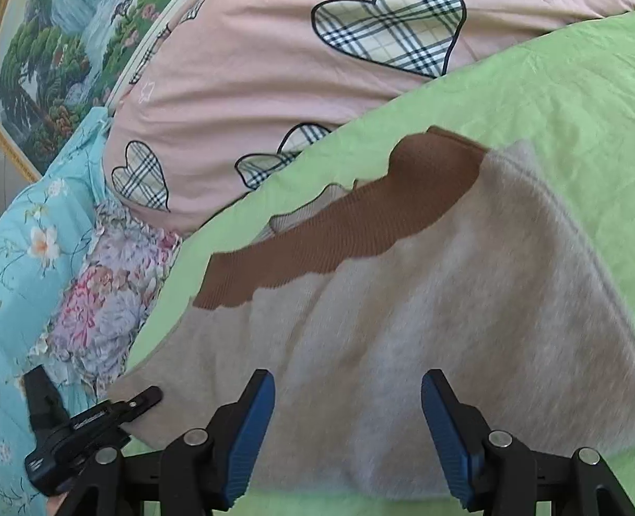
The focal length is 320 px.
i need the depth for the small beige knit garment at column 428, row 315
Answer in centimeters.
18.1cm or so.

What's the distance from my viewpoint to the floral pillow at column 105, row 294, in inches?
The depth is 26.6in.

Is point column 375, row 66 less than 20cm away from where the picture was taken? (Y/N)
N

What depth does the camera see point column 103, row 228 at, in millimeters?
I'd estimate 718mm.

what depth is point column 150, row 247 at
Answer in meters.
Around 0.794m.

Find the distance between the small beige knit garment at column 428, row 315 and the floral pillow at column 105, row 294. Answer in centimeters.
It comes to 77.2cm.

